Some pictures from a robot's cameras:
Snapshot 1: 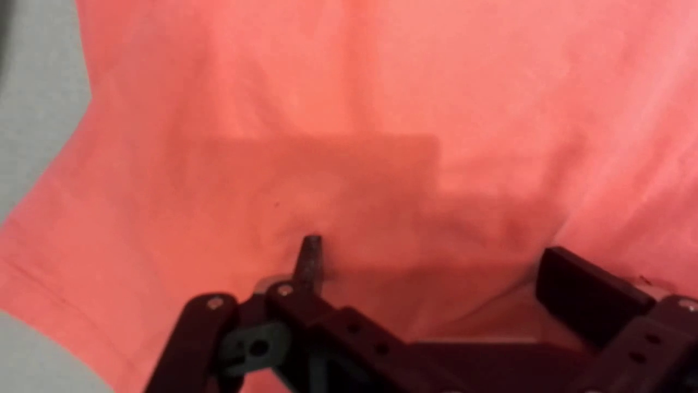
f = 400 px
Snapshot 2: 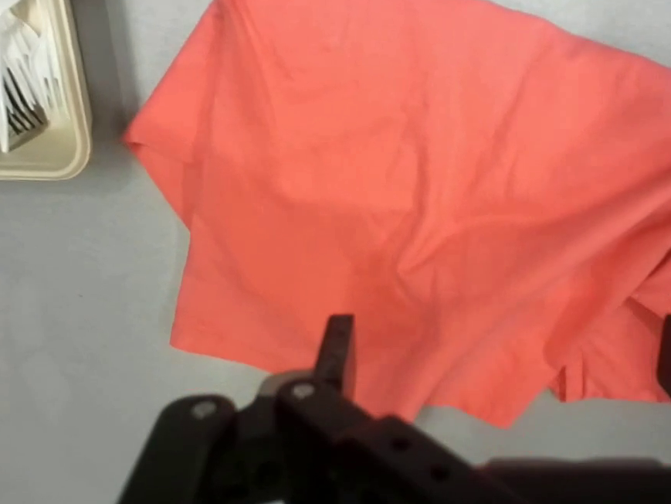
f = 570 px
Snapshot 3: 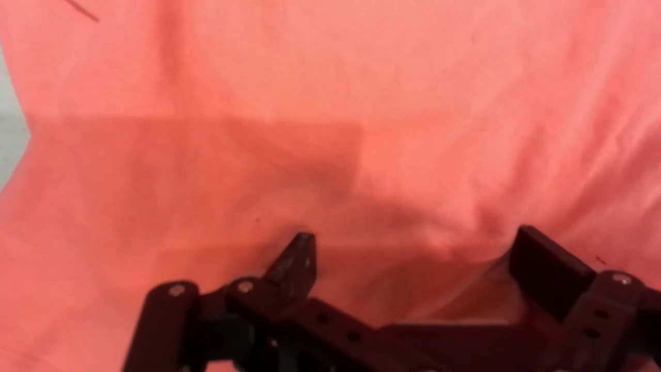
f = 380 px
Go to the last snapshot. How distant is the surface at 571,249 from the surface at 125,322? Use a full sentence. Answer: Between the surface at 125,322 and the surface at 571,249, the distance is 7.2 inches.
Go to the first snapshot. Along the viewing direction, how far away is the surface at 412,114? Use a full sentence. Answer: From the look of it, the surface at 412,114 is 5.8 inches from the camera.
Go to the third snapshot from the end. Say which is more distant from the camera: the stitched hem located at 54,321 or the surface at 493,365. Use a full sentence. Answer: From the camera's viewpoint, the farther of the stitched hem located at 54,321 and the surface at 493,365 is the stitched hem located at 54,321.
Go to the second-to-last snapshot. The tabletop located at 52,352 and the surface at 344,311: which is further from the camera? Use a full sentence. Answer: When the tabletop located at 52,352 and the surface at 344,311 are compared by camera distance, the farther is the tabletop located at 52,352.
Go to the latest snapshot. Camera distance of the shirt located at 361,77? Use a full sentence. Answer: In camera coordinates, the shirt located at 361,77 has a depth of 5.6 inches.
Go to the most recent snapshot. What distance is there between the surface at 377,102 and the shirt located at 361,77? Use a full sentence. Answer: As the crow flies, the surface at 377,102 to the shirt located at 361,77 is 0.4 inches.
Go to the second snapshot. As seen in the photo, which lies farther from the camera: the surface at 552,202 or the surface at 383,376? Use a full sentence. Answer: Between the surface at 552,202 and the surface at 383,376, the object deeper in the scene is the surface at 383,376.
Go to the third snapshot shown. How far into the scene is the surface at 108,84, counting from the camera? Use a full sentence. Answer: The surface at 108,84 sits 5.4 inches from the camera.
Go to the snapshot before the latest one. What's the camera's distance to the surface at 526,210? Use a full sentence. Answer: The depth at the surface at 526,210 is 13.7 inches.
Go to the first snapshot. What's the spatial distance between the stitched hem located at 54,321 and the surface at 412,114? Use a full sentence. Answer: The vector from the stitched hem located at 54,321 to the surface at 412,114 has a length of 7.2 inches.
